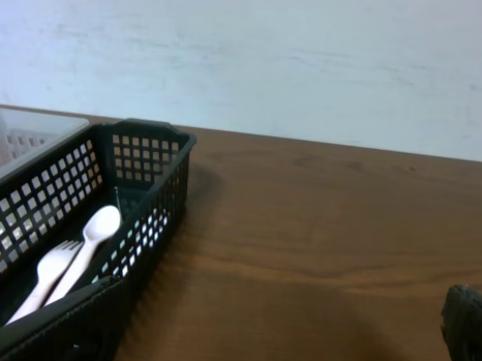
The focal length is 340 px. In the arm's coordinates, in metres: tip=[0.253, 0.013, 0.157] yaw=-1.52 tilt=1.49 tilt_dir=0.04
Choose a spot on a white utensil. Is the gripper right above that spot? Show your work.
White utensil: at (103, 223)
Where the gripper would land: below the picture
Error right in the picture ≈ -0.188 m
Error up in the picture ≈ 0.225 m
Picture right, in the arm's axes = (cos(yaw), sin(yaw)) = (cos(-1.52), sin(-1.52)) = (0.051, -0.999)
Picture up, in the arm's axes = (-sin(yaw), cos(yaw)) = (0.999, 0.051)
Move = error right × picture right + error up × picture up = -0.188 × (0.051, -0.999) + 0.225 × (0.999, 0.051) = (0.215, 0.199) m
Target = tip + move = (0.253, 0.013) + (0.215, 0.199) = (0.468, 0.212) m
Distance to move = √(0.215² + 0.199²) = 0.293 m
Lined up (within 0.02 m)? 0.293 ≥ 0.02, so no
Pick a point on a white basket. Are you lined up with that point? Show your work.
White basket: at (2, 134)
Where the gripper would land: below the picture
Error right in the picture ≈ -0.320 m
Error up in the picture ≈ 0.291 m
Picture right, in the arm's axes = (cos(yaw), sin(yaw)) = (cos(-1.52), sin(-1.52)) = (0.051, -0.999)
Picture up, in the arm's axes = (-sin(yaw), cos(yaw)) = (0.999, 0.051)
Move = error right × picture right + error up × picture up = -0.320 × (0.051, -0.999) + 0.291 × (0.999, 0.051) = (0.274, 0.335) m
Target = tip + move = (0.253, 0.013) + (0.274, 0.335) = (0.527, 0.348) m
Distance to move = √(0.274² + 0.335²) = 0.433 m
Lined up (within 0.02 m)? 0.433 ≥ 0.02, so no
